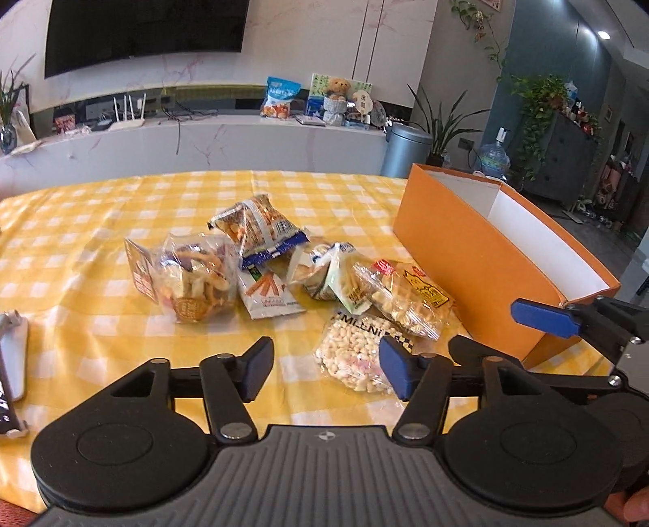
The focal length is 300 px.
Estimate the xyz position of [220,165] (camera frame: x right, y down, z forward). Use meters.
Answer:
(-0.552, -0.566, 1.459)

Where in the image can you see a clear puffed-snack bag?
(357, 357)

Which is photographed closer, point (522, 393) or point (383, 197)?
point (522, 393)

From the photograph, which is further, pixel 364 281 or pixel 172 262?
pixel 364 281

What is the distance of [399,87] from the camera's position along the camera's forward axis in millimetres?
1675

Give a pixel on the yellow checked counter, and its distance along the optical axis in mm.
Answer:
[81,226], 349 mm

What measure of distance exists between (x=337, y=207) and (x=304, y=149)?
119.4cm

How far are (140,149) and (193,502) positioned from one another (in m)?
1.657

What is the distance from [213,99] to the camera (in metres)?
1.438

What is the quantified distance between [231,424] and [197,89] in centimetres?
182.4

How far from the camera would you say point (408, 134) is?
1466 mm

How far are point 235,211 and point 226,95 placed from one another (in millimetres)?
1548

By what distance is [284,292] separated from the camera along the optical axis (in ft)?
1.006

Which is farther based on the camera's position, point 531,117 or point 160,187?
point 531,117

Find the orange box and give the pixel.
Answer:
[467,259]

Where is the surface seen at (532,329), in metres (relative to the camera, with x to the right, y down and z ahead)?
(0.192, 0.053, 0.230)

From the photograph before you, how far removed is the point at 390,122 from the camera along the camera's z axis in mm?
1677

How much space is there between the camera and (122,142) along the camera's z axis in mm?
1182

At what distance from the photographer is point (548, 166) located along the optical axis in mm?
2074

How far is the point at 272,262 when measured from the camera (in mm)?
341
